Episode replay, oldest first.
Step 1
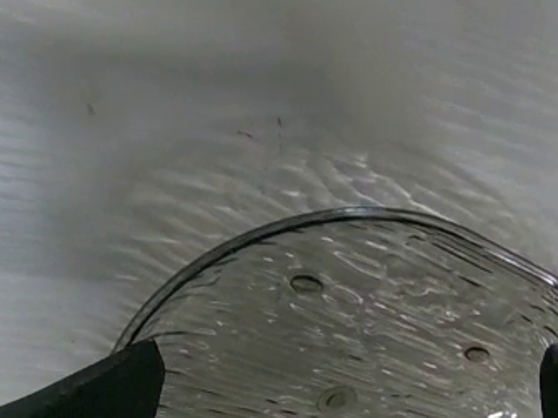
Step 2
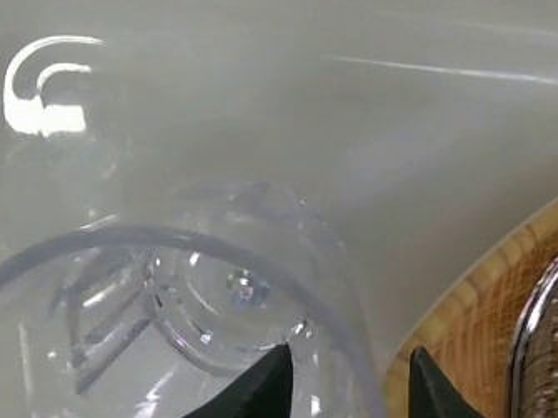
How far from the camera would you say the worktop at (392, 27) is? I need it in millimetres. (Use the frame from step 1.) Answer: 140 mm
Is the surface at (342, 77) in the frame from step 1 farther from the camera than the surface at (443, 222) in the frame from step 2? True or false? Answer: false
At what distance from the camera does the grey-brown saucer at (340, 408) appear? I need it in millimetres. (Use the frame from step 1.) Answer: 192 mm
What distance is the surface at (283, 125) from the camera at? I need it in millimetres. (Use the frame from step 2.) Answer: 204 mm
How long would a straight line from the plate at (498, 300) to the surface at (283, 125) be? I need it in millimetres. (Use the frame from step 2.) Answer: 90 mm
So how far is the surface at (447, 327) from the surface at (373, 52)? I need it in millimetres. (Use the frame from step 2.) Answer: 89 mm
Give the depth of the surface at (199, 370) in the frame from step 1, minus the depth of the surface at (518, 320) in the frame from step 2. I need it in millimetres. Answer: -39 mm
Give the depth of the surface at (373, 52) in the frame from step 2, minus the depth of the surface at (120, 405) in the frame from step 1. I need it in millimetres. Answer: 75 mm
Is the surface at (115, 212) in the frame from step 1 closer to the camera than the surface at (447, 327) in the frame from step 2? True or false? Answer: true
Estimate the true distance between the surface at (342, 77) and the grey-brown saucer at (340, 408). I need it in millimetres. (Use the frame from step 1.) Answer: 101 mm
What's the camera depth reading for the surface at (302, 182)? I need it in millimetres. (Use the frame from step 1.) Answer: 155 mm
